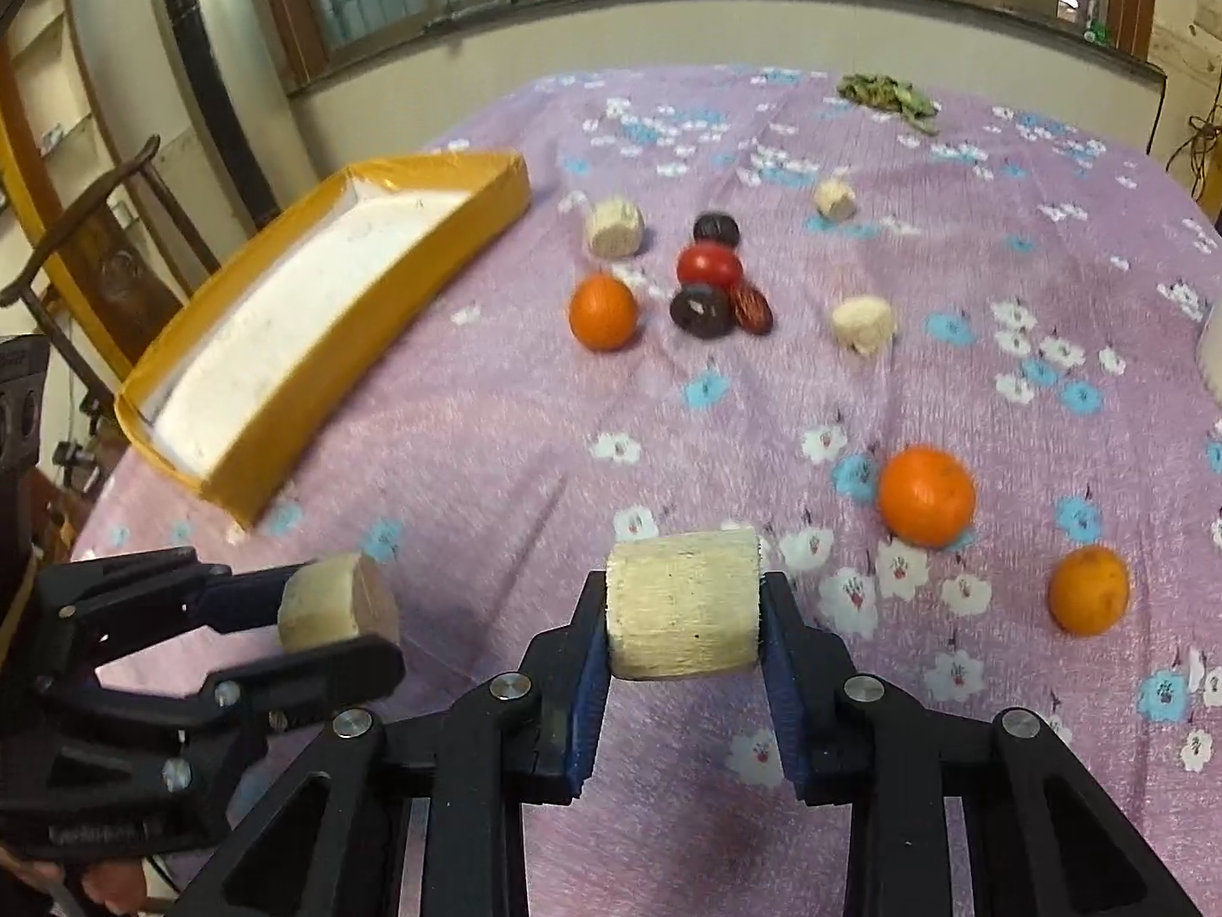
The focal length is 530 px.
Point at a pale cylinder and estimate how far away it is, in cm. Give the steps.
Location: (683, 616)
Edge pixels: (605, 610), (759, 601)
Size in the image = √((759 - 605)² + (610 - 601)²) = 154 px
Real size ≈ 3.1 cm
Distance from the camera = focal length × real size / size in the image = 530 × 3.1 / 154 = 10.7 cm
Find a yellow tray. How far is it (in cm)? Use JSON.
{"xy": [356, 321], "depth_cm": 24.5}
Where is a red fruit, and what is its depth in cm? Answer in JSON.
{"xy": [709, 265], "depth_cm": 24.5}
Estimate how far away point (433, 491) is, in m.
0.21
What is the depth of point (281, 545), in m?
0.20
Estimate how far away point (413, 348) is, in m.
0.27
